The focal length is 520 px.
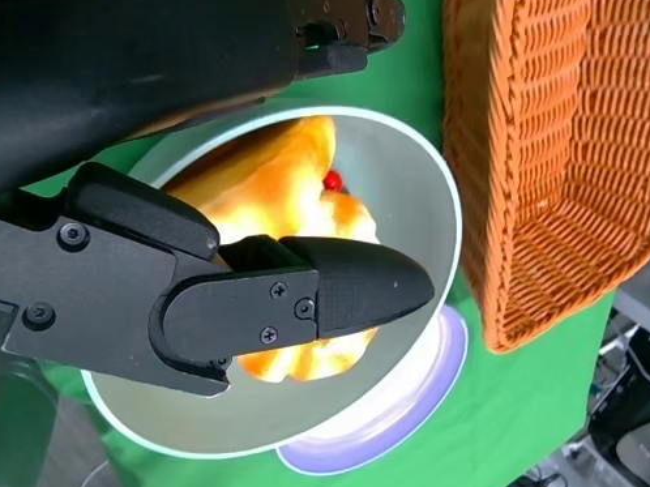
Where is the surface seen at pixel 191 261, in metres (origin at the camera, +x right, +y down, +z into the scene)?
(-0.029, 0.004, 0.110)

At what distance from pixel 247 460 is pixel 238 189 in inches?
12.75

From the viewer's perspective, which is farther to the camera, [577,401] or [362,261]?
[577,401]

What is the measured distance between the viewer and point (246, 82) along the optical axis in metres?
0.09

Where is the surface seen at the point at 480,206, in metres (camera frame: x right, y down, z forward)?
(0.099, -0.023, 0.329)

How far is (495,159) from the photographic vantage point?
0.28m

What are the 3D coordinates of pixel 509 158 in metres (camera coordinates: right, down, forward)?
(0.101, -0.047, 0.281)

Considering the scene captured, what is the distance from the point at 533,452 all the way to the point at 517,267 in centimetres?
48.3

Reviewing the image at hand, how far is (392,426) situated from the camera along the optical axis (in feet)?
1.69

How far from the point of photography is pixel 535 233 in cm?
44.9

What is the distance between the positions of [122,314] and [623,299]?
4.379ft

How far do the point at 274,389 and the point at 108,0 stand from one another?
0.966ft

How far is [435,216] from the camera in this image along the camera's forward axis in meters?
0.28

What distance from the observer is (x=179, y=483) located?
420 mm

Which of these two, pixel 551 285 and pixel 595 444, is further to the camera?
pixel 595 444

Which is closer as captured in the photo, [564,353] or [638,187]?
[638,187]

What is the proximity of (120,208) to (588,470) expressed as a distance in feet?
9.91

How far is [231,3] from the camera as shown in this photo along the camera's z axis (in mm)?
88

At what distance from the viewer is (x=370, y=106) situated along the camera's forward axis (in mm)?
330

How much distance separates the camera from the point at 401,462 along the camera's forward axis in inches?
23.44

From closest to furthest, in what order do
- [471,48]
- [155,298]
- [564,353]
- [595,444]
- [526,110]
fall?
[155,298] → [471,48] → [526,110] → [564,353] → [595,444]

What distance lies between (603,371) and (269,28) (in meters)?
1.96

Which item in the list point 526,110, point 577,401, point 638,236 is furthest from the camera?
point 577,401
